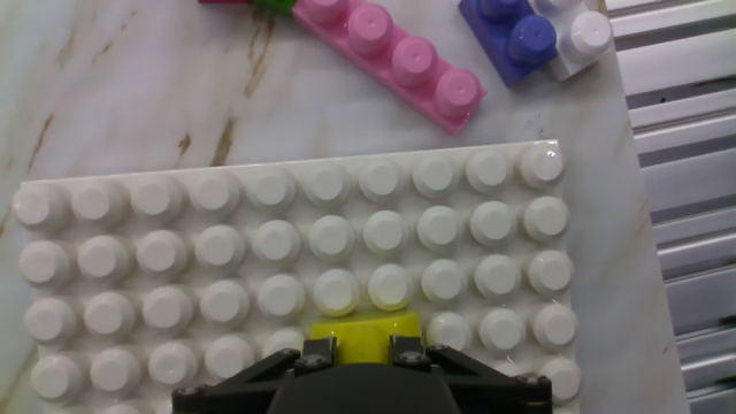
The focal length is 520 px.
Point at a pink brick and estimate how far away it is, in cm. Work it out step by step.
Position in the image: (351, 23)
Edge pixels: (371, 76), (404, 31)
Size in pixels = sqrt((404 - 371)^2 + (76 - 31)^2) = 56 px
Actual size: about 3.4 cm
Depth = focal length * actual size / size in pixels = 520 * 3.4 / 56 = 31.6 cm
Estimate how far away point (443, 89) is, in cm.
30.2
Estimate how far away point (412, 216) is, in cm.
23.5
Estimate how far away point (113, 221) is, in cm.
26.0
